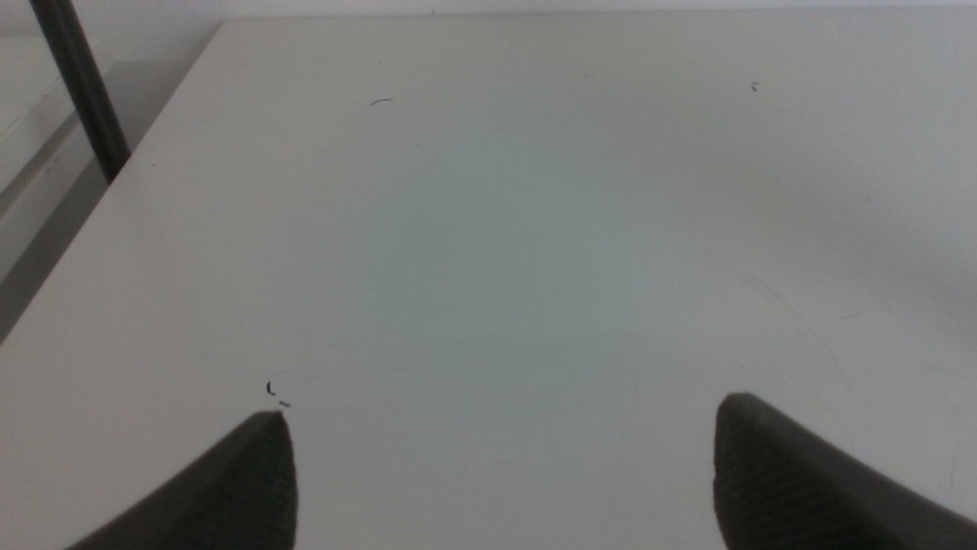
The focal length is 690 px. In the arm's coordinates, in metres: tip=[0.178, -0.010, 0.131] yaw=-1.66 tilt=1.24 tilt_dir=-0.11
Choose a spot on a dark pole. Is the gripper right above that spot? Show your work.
Dark pole: pixel (84, 84)
Where the gripper would land: below the image
Offset right in the image ≈ -0.222 m
Offset up in the image ≈ 0.297 m
Image right, in the arm's axes = (cos(yaw), sin(yaw)) = (cos(-1.66), sin(-1.66)) = (-0.089, -0.996)
Image up, in the arm's axes = (-sin(yaw), cos(yaw)) = (0.996, -0.089)
Move = offset right · image right + offset up · image up = -0.222 · (-0.089, -0.996) + 0.297 · (0.996, -0.089) = (0.316, 0.195) m
New position = tip + move = (0.178, -0.010) + (0.316, 0.195) = (0.494, 0.185) m
Length of the move = √(0.316² + 0.195²) = 0.371 m
Lined up (within 0.02 m)? 0.371 ≥ 0.02, so no
